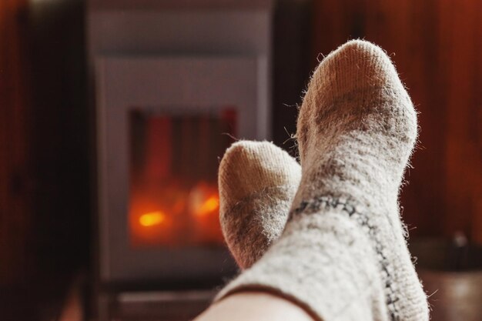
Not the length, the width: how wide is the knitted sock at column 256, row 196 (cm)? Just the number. 8.0
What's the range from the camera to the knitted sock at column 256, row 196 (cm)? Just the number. 109.4
